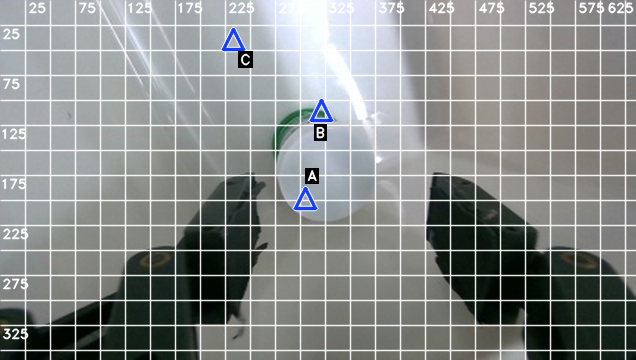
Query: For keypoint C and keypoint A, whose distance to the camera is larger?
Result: keypoint C
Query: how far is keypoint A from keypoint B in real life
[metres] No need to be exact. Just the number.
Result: 0.07
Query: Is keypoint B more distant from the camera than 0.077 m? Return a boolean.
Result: True
